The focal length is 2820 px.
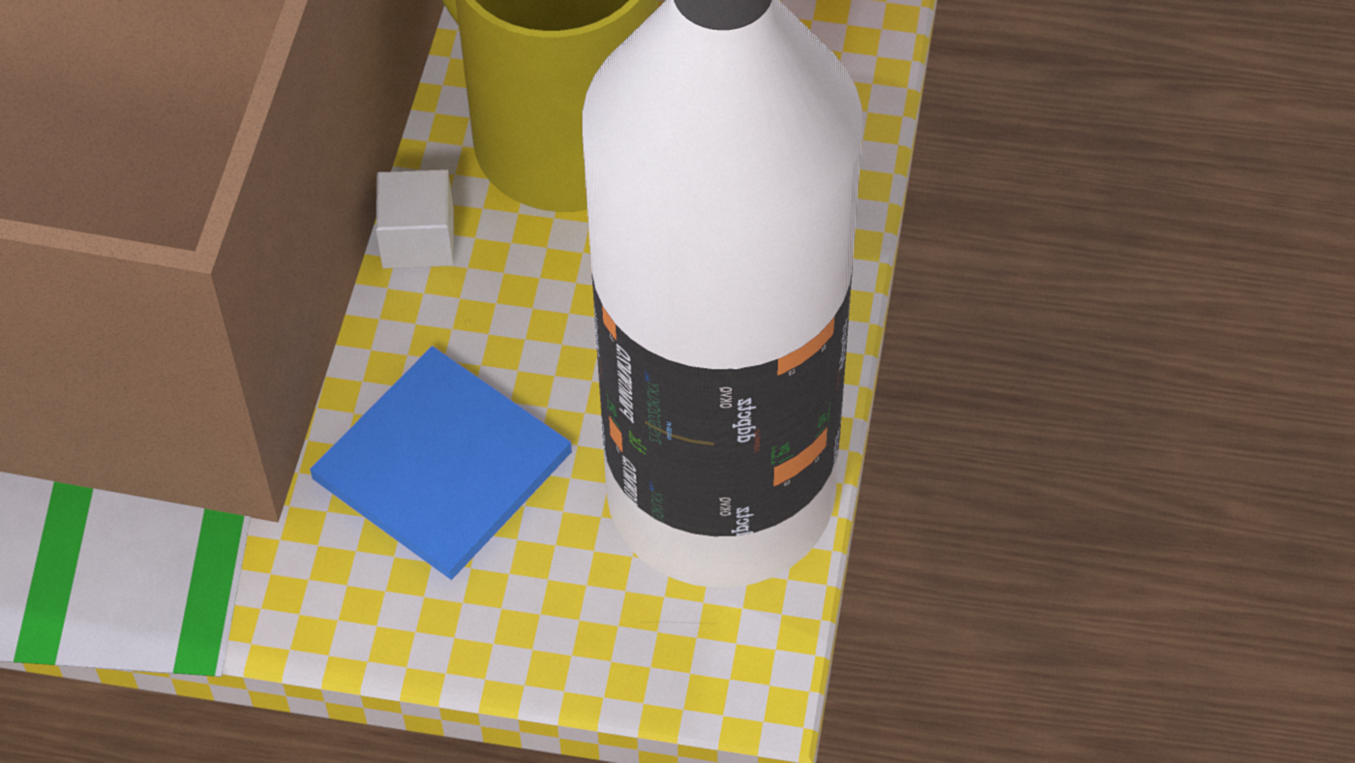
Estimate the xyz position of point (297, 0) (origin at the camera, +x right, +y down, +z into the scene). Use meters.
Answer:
(-0.134, -0.134, 0.992)

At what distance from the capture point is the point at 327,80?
3.406ft

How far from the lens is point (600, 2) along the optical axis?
1.150 metres

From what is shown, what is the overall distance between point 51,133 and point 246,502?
205 mm

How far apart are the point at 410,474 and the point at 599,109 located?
0.816ft

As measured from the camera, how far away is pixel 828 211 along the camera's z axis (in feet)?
2.879

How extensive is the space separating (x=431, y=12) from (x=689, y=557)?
0.284 metres

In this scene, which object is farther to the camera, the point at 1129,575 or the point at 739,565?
the point at 1129,575

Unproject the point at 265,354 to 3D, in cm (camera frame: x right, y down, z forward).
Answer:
(-14.8, -1.0, 101.7)

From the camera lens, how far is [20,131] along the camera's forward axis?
117.2cm

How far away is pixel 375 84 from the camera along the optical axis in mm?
1110

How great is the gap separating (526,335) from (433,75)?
0.137m

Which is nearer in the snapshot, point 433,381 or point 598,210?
point 598,210

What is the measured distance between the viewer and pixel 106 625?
41.49 inches

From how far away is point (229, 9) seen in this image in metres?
1.205

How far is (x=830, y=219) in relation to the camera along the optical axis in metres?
0.883
